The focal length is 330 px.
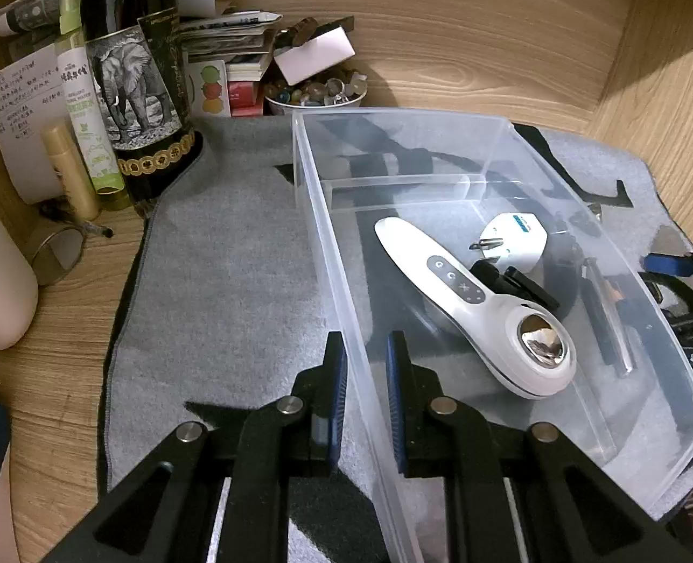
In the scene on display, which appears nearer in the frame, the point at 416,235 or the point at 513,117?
the point at 416,235

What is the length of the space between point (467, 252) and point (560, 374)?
0.12 m

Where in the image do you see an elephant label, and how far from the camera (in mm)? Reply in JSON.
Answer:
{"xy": [133, 67], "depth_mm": 141}

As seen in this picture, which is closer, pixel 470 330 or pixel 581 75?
pixel 470 330

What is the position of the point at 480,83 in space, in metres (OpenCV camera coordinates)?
(0.179, -0.268, 0.364)

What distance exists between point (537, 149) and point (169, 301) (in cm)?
41.3

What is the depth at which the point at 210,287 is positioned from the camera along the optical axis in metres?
0.20

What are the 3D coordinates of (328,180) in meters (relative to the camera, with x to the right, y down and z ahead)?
(-0.013, -0.073, 0.230)

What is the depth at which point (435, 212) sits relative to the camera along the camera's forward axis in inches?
9.84

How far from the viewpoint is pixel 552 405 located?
0.16m

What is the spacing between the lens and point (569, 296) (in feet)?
0.62

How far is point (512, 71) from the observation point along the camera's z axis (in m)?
0.35

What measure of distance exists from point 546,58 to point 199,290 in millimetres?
508

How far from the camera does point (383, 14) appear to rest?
285 mm

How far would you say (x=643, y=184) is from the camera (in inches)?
12.05

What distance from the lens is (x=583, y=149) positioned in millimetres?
338

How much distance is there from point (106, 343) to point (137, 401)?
0.189ft

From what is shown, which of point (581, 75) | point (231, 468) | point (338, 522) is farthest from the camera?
point (581, 75)

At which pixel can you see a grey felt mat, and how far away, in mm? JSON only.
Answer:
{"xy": [228, 255], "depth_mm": 213}
